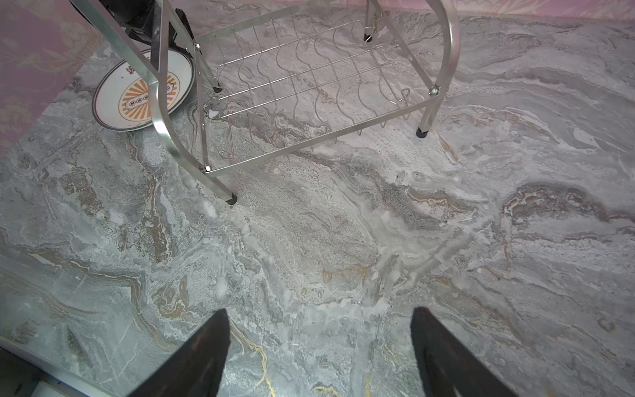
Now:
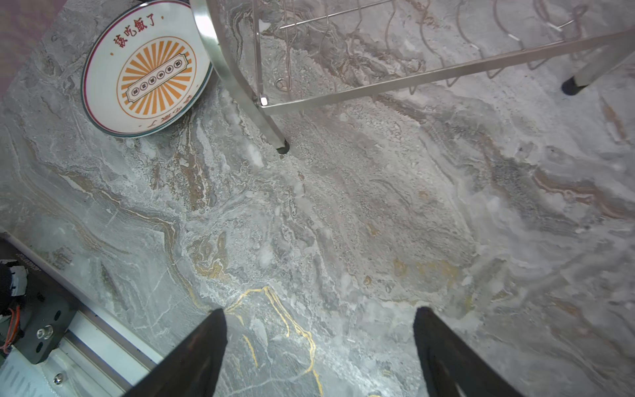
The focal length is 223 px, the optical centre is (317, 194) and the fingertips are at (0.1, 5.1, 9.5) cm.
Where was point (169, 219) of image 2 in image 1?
[135, 274]
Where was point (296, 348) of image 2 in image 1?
[251, 362]
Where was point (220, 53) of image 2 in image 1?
[171, 141]
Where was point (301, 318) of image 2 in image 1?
[253, 335]
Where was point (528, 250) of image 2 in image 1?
[412, 244]
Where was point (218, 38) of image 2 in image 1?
[169, 133]
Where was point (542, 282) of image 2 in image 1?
[424, 265]
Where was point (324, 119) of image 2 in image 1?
[262, 174]
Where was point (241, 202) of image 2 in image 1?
[200, 248]
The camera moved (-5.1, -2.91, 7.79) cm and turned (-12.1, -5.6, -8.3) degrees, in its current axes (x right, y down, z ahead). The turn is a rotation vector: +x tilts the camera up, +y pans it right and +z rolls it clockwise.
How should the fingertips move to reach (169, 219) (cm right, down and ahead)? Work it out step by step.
In image 1: (135, 274)
Lens distortion: small, but non-square pixels can throw off triangulation
Depth by eye ≈ 27.2 cm
Right of the camera ≈ -18.2 cm
Down from the camera ≈ 2.9 cm
From the fingertips = (right, down, depth) - fingertips = (-18.2, 2.9, 27.2) - (0.1, 5.1, 9.5) = (-18.3, -2.2, 17.7) cm
Is that point where the fingertips would close? no
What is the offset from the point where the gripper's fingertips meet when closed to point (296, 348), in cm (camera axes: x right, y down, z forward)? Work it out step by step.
In image 1: (251, 362)
Lens distortion: small
Corrected for the turn = (251, 362) rotated by (12.1, 5.6, 8.3) degrees = (263, 287)
Shift in y = 287 - 348 = -61 px
Pixels from centre = 287 - 194 = 93 px
Depth = (focal length * move down - pixels from centre * move ahead) / shift = (223 * (-2.91) - 93 * 7.79) / (-61) = (-648.93 - 724.47) / (-61) = -1373.4 / (-61) = 22.5 cm
Right of the camera ≈ -2.1 cm
Down from the camera ≈ 14.5 cm
From the fingertips = (right, down, depth) - fingertips = (-2.1, 14.5, 22.5) - (0.1, 5.1, 9.5) = (-2.2, 9.4, 13.0) cm
Is that point where the fingertips would close? no
